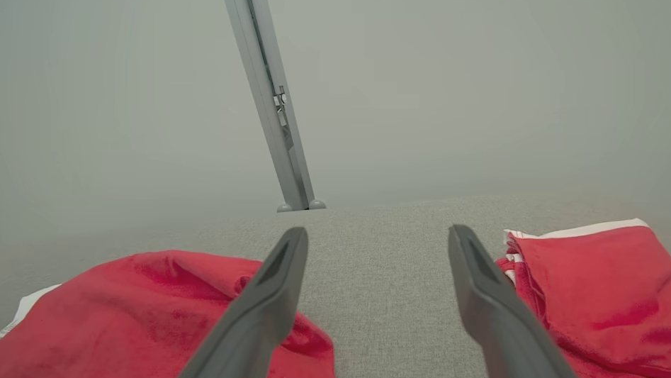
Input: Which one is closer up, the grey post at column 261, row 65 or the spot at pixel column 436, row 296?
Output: spot at pixel column 436, row 296
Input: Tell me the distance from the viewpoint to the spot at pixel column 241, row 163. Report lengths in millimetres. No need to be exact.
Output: 811
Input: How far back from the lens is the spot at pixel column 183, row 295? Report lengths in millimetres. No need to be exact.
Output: 269
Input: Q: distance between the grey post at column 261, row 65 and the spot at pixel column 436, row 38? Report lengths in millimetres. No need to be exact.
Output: 338
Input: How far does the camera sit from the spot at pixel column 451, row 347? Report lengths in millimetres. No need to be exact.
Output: 246
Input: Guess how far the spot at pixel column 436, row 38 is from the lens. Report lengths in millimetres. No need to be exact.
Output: 625
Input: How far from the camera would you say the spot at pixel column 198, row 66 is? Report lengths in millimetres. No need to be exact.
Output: 730
